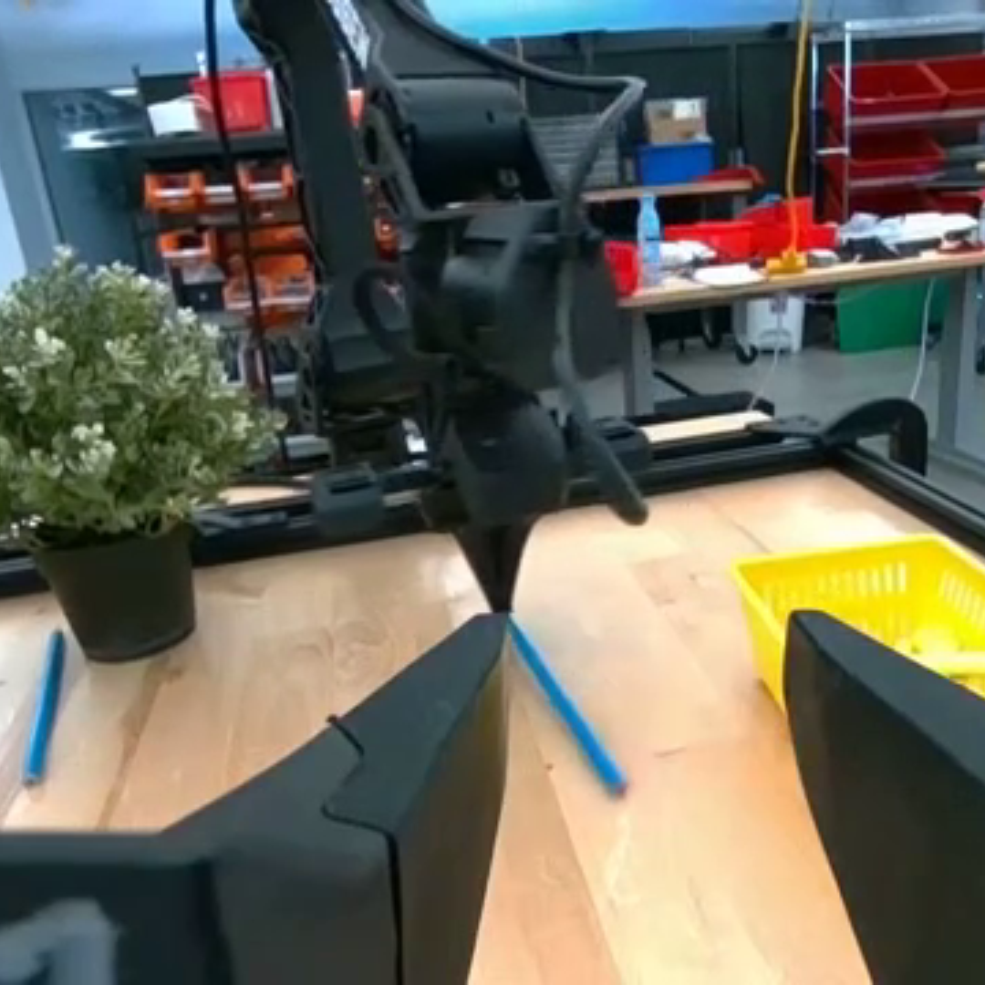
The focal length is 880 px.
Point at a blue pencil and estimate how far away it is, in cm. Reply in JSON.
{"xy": [565, 707], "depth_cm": 42.6}
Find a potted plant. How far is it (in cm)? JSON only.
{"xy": [83, 428], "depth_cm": 43.2}
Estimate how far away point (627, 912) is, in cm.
31.0
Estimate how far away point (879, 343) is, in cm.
449.0
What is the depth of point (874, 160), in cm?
470.5
